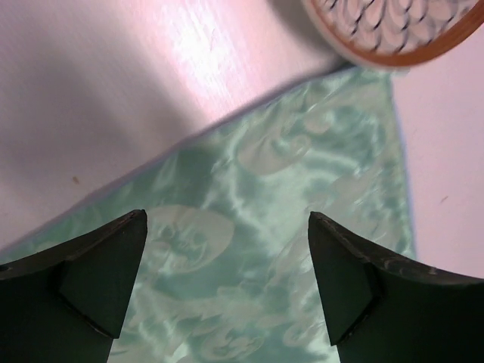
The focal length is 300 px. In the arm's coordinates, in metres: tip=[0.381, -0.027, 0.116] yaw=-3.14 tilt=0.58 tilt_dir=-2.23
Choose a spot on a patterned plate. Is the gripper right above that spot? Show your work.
Patterned plate: pixel (382, 33)
Where the gripper would land: (183, 156)
Error right in the picture ≈ 0.160 m
Error up in the picture ≈ 0.089 m
Picture right, in the arm's axes = (cos(yaw), sin(yaw)) = (cos(-3.14), sin(-3.14)) = (-1.000, -0.002)
Picture up, in the arm's axes = (-sin(yaw), cos(yaw)) = (0.002, -1.000)
Move = error right · picture right + error up · picture up = 0.160 · (-1.000, -0.002) + 0.089 · (0.002, -1.000) = (-0.160, -0.089) m
New position = tip + move = (0.381, -0.027) + (-0.160, -0.089) = (0.221, -0.116) m
Length of the move = √((-0.160)² + (-0.089)²) = 0.183 m
Lined up (within 0.02 m)? 0.183 ≥ 0.02, so no
